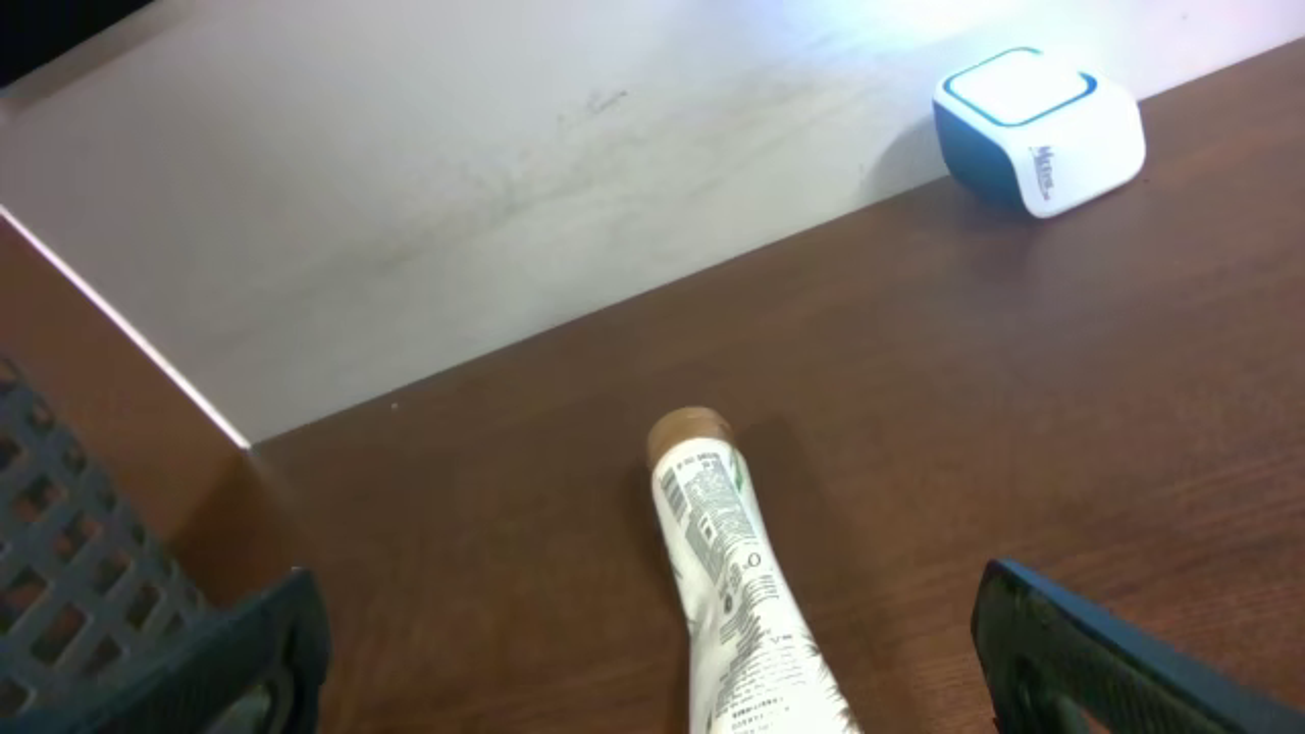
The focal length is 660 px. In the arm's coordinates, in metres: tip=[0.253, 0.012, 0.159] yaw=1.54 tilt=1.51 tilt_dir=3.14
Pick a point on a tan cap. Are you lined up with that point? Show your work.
Tan cap: pixel (690, 429)
Spot straight below the gripper: below the picture
Error right in the picture ≈ -0.028 m
Error up in the picture ≈ 0.204 m
Picture right, in the arm's axes = (cos(yaw), sin(yaw)) = (cos(1.54), sin(1.54)) = (0.031, 1.000)
Picture up, in the arm's axes = (-sin(yaw), cos(yaw)) = (-1.000, 0.031)
Move = error right × picture right + error up × picture up = -0.028 × (0.031, 1.000) + 0.204 × (-1.000, 0.031) = (-0.205, -0.022) m
New position = tip + move = (0.253, 0.012) + (-0.205, -0.022) = (0.048, -0.010) m
Length of the move = √((-0.205)² + (-0.022)²) = 0.206 m
Lined up (within 0.02 m)? 0.206 ≥ 0.02, so no
